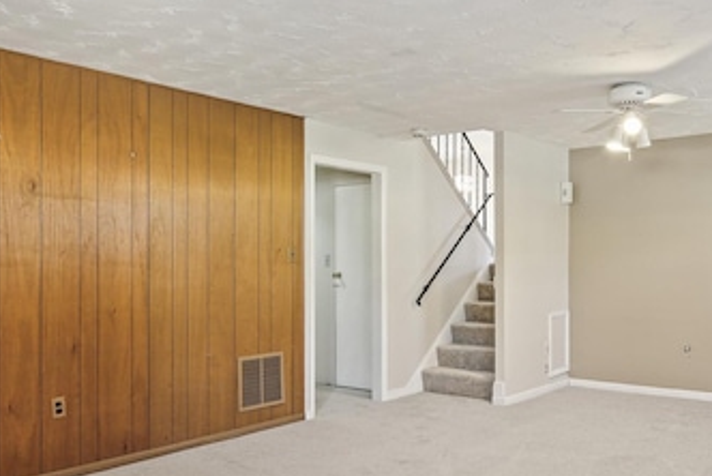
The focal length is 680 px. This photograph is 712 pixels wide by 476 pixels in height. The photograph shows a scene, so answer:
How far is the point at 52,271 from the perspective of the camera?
14.2 feet

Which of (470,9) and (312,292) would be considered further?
(312,292)

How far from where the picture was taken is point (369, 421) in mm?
5353

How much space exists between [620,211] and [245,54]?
3937mm

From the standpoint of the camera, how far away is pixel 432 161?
665 cm

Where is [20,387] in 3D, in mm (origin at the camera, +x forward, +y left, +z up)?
(4195, 1827, -843)

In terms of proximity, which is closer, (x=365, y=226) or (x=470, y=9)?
(x=470, y=9)

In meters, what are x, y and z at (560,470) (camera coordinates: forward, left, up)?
(3.85, -1.22, -1.39)

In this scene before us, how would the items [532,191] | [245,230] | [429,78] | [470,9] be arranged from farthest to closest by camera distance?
[532,191], [245,230], [429,78], [470,9]

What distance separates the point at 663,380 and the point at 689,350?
15.0 inches

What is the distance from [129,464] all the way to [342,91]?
2728 millimetres

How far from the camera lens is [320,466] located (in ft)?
13.9

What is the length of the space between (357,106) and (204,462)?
103 inches

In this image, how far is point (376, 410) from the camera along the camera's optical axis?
570cm

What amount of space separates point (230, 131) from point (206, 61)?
3.49 ft

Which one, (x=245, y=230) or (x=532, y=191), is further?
(x=532, y=191)

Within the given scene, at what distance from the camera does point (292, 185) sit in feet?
18.1

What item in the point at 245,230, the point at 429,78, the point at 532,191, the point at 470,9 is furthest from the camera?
the point at 532,191

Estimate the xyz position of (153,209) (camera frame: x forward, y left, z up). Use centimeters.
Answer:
(475, 127, 18)

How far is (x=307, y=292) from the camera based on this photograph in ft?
18.4

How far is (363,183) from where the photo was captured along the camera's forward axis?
21.3ft

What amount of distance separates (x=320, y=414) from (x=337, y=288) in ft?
4.82

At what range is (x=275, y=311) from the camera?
17.7ft
